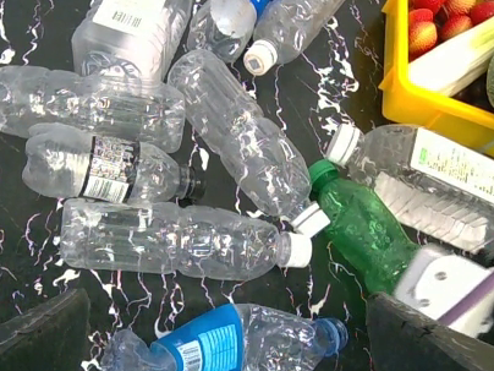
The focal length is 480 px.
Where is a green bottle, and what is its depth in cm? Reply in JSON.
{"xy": [364, 229], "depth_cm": 43.8}
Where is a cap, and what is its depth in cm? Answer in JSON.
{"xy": [261, 56], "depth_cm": 50.6}
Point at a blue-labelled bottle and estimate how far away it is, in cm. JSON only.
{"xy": [242, 354], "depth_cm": 36.2}
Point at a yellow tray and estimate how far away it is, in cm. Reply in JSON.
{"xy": [470, 125], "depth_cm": 53.2}
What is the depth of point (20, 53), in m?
0.486
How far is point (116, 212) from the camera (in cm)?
37.9
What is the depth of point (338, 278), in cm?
46.6
